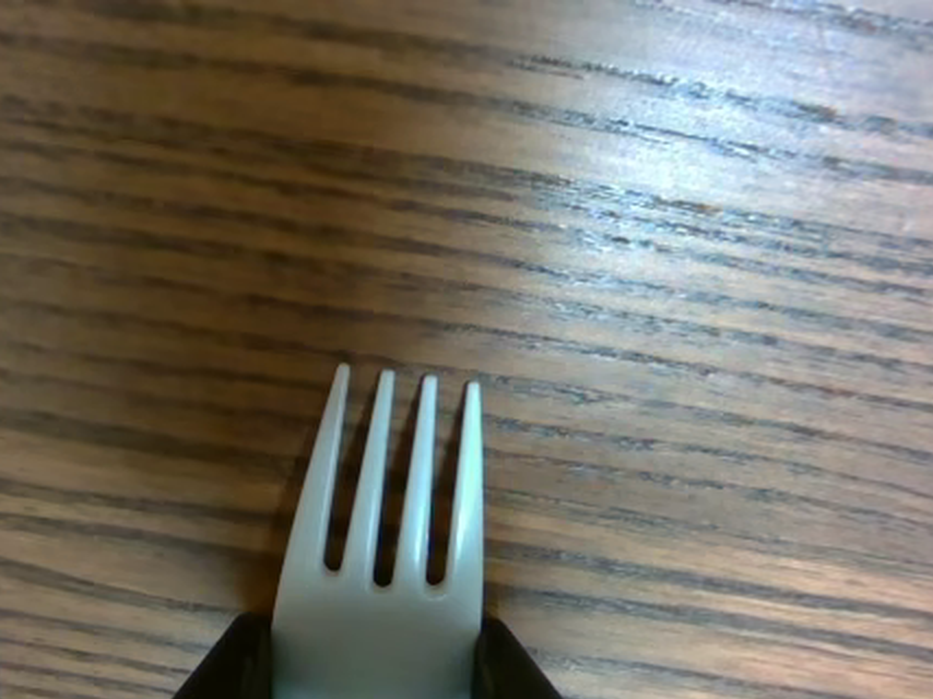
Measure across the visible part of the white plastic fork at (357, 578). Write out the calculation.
Actual size ≈ 2.5 cm
Endpoints: (282, 569), (482, 594)
Apparent size = √((482 - 282)² + (594 - 569)²) = 202 px
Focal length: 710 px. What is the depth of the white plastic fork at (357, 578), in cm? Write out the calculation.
Distance from the camera = focal length × actual size / apparent size = 710 × 2.5 / 202 = 8.8 cm
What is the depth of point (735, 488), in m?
0.088
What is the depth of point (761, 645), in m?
0.094
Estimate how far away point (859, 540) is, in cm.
8.9
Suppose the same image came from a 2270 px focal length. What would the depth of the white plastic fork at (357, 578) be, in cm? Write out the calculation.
Distance from the camera = focal length × actual size / apparent size = 2270 × 2.5 / 202 = 28.1 cm
